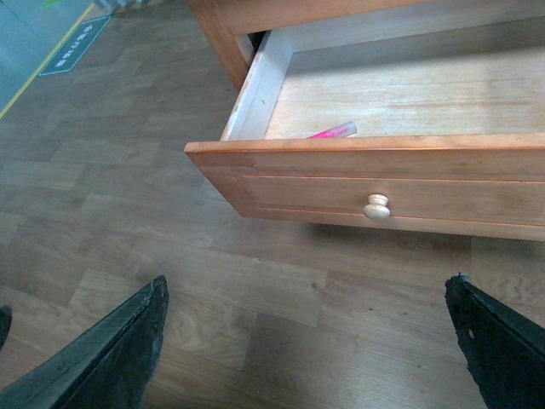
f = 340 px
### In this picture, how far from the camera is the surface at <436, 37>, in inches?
Depth: 17.6 in.

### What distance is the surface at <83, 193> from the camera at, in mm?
Approximately 1060 mm.

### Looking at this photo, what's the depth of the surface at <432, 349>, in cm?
It's 53.7 cm away.

